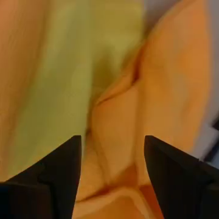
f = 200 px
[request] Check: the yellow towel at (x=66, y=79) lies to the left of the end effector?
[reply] yes
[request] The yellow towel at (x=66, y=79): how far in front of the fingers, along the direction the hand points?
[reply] About 3.0 cm, forward only.
